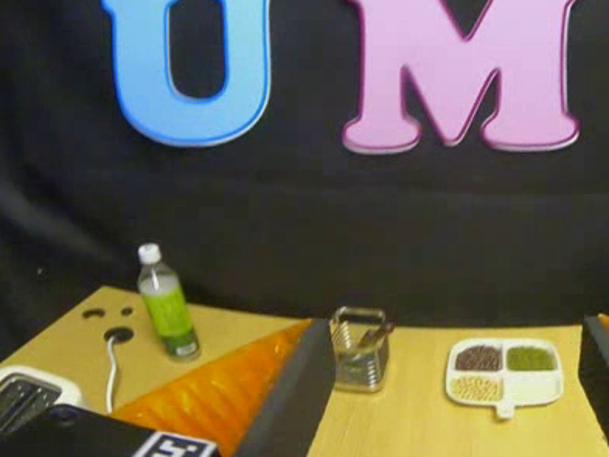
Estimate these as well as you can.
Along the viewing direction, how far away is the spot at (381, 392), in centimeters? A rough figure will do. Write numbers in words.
Sixty-nine centimetres.

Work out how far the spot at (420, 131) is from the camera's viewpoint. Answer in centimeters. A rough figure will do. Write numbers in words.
Seventy-four centimetres.

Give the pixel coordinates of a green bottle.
(168, 302)

